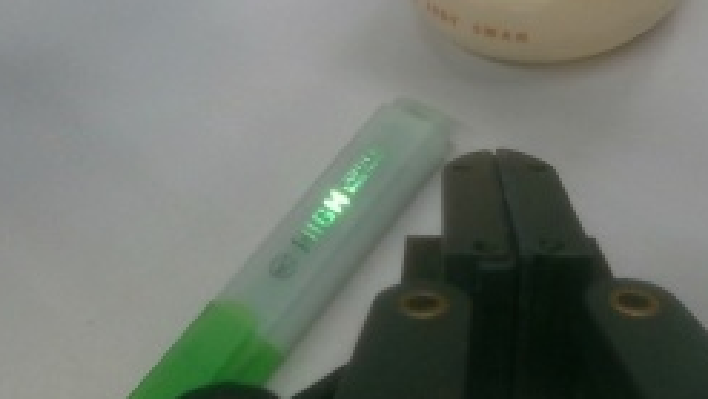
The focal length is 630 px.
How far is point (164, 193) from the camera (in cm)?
20.0
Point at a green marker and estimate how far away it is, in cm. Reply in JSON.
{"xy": [233, 345], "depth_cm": 14.9}
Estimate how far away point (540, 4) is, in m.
0.181
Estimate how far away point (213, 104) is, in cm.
22.2
